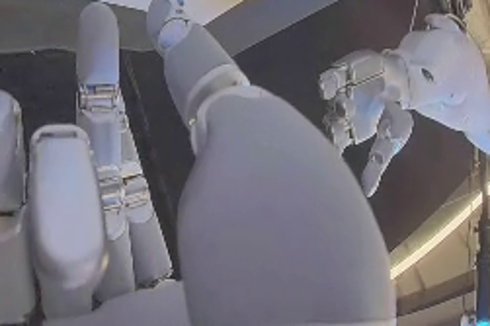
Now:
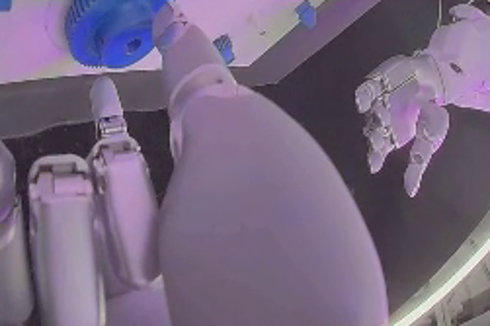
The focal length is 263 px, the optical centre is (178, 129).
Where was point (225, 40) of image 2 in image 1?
out of view
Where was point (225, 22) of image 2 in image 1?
out of view
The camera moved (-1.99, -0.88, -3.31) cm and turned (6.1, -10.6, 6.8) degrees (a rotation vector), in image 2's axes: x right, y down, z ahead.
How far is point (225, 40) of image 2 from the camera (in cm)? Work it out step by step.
Match in image 1: out of view, so can't triangulate
Depth by eye ≈ 23.6 cm
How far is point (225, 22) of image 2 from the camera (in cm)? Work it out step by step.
Match in image 1: out of view, so can't triangulate
Depth by eye ≈ 21.8 cm
